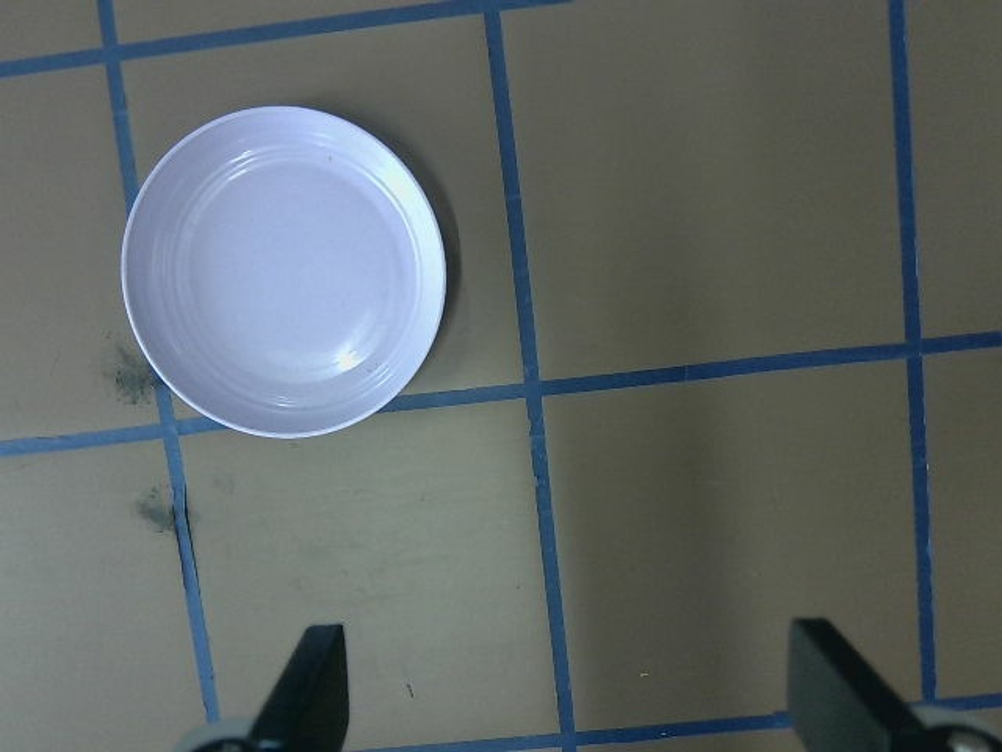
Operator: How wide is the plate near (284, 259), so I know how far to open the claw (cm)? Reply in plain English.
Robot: About 19.8 cm.
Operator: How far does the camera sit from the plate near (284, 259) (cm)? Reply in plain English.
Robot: Its depth is about 46.2 cm.
